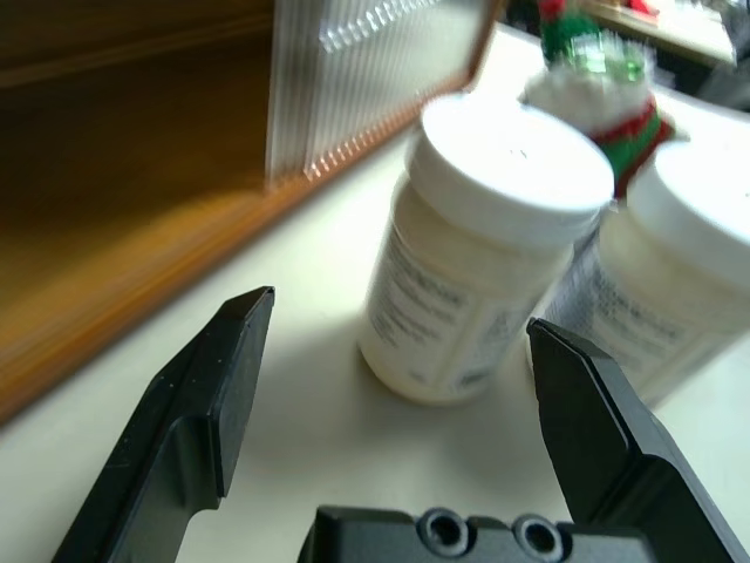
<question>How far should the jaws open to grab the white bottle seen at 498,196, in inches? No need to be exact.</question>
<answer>2</answer>
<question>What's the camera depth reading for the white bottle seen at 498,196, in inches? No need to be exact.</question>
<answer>5</answer>
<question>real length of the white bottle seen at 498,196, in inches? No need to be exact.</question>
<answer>4</answer>
